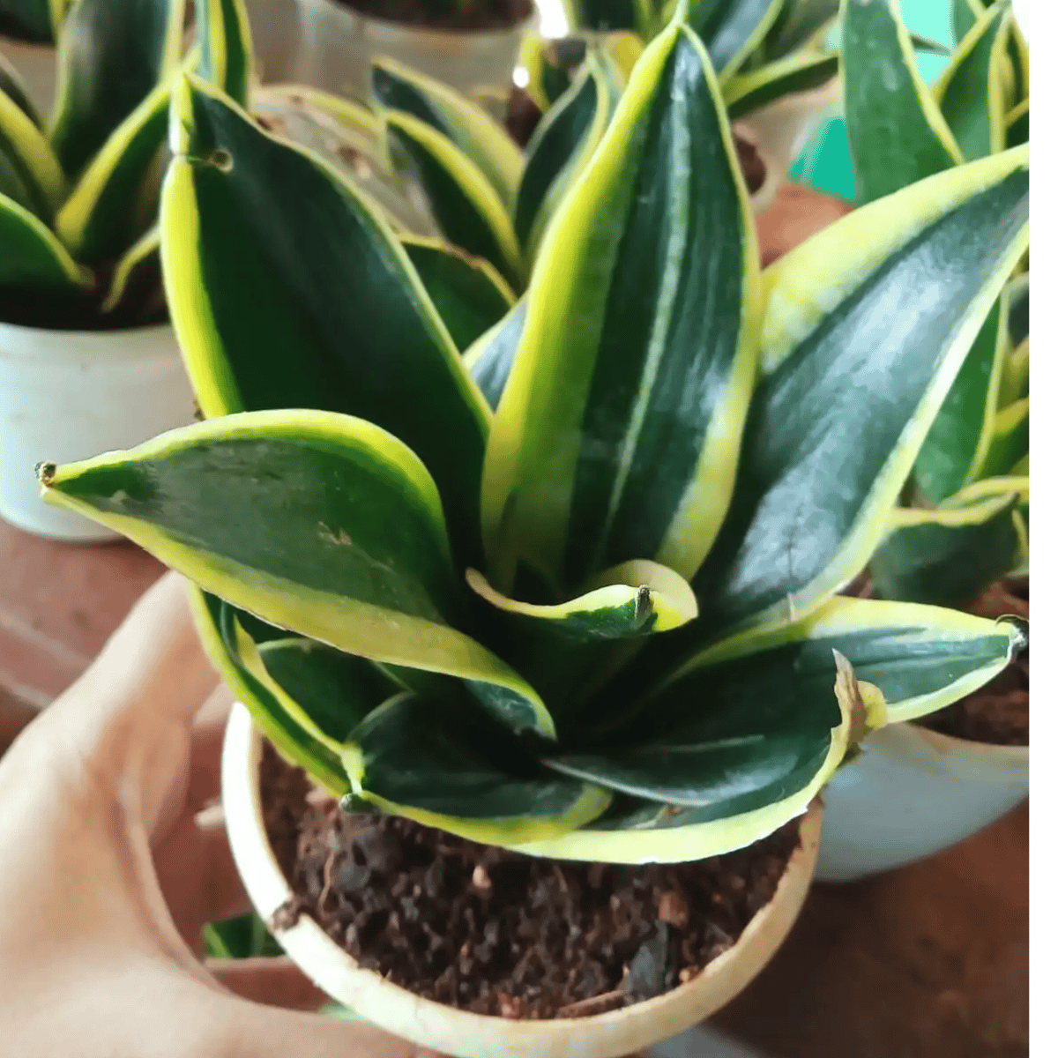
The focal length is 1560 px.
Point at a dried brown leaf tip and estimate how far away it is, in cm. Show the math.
Position in the image: (857, 702)
Endpoints: (838, 651), (868, 733)
Apparent span = sqrt((868 - 838)**2 + (733 - 651)**2) = 87 px
True span ~ 1.2 cm
Depth = focal length * true span / apparent span = 1560 * 1.2 / 87 = 21.5 cm
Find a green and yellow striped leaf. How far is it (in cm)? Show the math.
Position in the image: (630, 342)
Endpoints: (580, 578), (698, 41)
Apparent span = sqrt((698 - 580)**2 + (578 - 41)**2) = 550 px
True span ~ 8.6 cm
Depth = focal length * true span / apparent span = 1560 * 8.6 / 550 = 24.4 cm
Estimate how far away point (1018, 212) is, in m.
0.22
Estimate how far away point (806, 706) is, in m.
0.24
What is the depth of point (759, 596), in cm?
25.6
